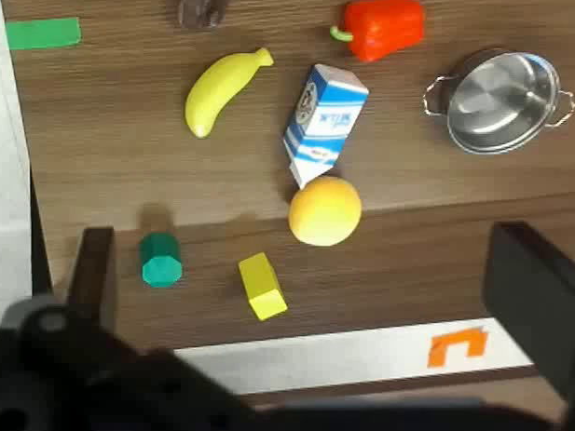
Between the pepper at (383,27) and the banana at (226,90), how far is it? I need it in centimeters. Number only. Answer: 14
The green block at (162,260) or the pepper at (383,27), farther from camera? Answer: green block
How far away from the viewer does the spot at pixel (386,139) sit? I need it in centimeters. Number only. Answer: 67
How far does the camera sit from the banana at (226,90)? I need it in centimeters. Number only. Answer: 59
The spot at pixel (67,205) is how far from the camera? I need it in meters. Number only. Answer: 0.64
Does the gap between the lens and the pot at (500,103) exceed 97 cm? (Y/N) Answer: N
